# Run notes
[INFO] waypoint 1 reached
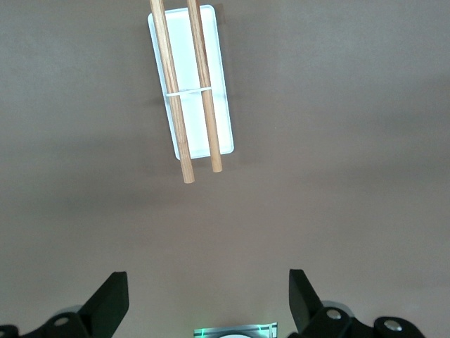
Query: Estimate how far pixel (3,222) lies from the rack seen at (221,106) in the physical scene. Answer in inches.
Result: ~18.5 in
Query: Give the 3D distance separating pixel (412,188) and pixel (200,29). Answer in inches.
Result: ~19.7 in
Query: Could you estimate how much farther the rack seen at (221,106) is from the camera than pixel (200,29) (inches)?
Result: ~4.9 in
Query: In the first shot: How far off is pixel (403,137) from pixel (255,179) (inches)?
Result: ~11.4 in
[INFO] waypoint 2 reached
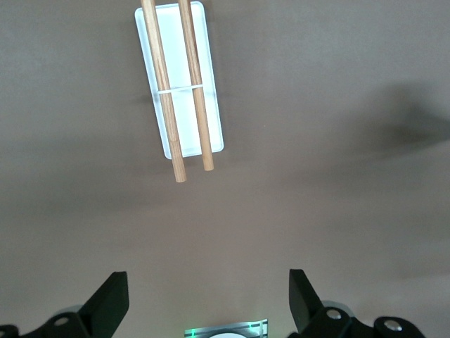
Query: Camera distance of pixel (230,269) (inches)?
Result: ~22.8 in
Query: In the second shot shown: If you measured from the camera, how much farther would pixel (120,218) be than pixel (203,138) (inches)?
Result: ~5.2 in
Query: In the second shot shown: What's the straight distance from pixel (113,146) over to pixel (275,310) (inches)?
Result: ~19.9 in
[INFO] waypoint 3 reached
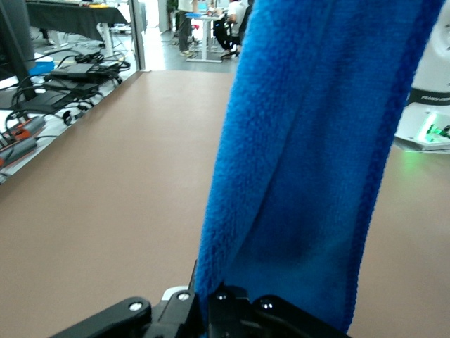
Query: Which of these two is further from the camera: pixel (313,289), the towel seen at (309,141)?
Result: Pixel (313,289)
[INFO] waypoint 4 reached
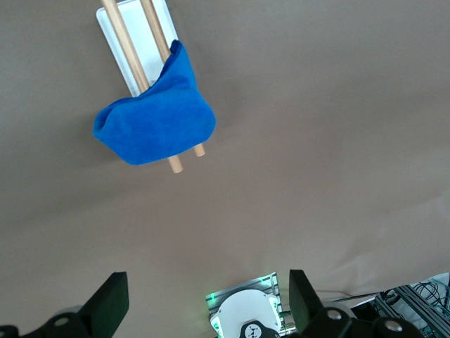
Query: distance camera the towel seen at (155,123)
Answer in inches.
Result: ~13.1 in
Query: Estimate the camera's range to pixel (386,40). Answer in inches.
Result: ~21.1 in
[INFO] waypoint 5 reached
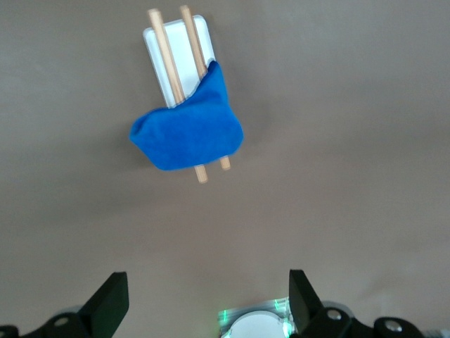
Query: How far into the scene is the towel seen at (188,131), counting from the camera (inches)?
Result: ~14.1 in
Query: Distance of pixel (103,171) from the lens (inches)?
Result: ~20.9 in
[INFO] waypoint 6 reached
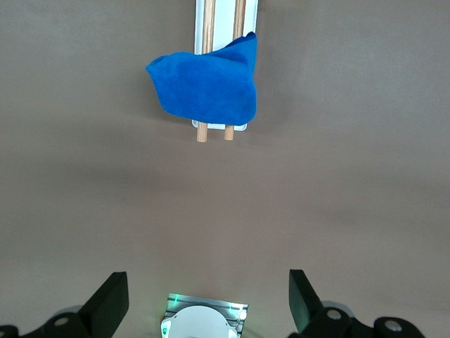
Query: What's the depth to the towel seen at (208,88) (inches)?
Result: ~14.0 in
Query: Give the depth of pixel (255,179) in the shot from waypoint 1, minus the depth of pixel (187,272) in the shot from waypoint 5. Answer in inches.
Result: -4.3 in
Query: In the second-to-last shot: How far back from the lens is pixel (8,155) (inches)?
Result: ~19.7 in
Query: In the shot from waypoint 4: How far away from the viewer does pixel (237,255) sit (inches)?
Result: ~26.1 in
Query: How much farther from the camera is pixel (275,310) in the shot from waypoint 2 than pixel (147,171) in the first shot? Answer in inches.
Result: 5.0 in
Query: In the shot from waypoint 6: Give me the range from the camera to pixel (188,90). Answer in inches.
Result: ~14.0 in
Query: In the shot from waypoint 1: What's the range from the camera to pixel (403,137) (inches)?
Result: ~20.0 in
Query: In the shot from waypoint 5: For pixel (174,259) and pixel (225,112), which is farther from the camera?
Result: Pixel (174,259)
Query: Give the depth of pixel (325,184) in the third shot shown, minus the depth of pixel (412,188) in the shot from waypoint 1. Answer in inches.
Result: -16.5 in
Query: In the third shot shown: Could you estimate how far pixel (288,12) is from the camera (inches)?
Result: ~3.4 in
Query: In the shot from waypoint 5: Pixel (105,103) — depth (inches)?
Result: ~19.3 in
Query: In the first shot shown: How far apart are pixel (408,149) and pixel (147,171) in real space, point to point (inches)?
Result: ~19.5 in
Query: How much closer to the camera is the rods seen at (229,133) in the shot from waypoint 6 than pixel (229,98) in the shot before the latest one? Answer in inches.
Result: 3.1 in
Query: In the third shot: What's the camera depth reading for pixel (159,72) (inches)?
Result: ~54.4 in
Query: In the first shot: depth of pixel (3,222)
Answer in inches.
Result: ~20.3 in
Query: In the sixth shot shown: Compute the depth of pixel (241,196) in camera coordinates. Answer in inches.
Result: ~22.6 in
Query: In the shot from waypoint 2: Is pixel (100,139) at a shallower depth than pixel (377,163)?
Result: Yes
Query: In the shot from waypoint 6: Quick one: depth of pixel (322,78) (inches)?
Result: ~19.8 in
